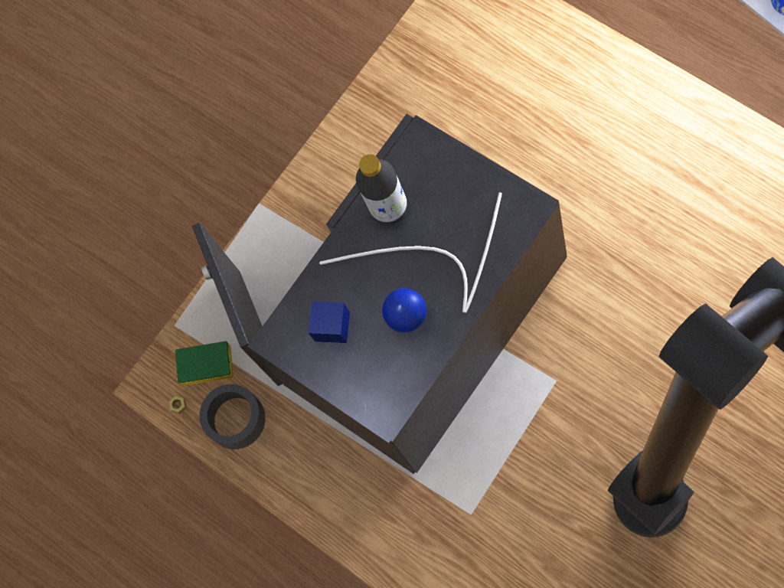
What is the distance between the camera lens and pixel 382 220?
2357 millimetres

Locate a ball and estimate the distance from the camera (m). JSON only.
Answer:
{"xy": [403, 310], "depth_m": 2.260}

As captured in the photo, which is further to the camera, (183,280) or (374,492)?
(183,280)

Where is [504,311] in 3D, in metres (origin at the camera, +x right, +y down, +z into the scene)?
(0.180, 0.027, 2.421)

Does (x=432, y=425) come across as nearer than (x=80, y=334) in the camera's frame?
Yes

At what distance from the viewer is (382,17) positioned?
3.468 metres

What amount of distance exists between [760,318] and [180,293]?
5.566 feet

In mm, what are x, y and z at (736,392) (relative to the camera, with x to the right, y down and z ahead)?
(427, 122, 1883)

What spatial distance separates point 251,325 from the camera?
2.487m

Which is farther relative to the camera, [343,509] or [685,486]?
[343,509]

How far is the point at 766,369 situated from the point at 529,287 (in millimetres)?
409

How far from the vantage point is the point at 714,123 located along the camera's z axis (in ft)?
8.582

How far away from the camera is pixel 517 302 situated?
245.7cm

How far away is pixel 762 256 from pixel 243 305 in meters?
0.866

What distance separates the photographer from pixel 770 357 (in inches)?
97.77

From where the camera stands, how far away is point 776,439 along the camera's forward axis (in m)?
2.444

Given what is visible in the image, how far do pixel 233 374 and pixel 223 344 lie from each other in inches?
2.19

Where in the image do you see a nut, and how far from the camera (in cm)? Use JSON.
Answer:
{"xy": [174, 401], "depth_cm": 261.5}

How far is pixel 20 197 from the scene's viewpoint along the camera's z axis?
3.479 m
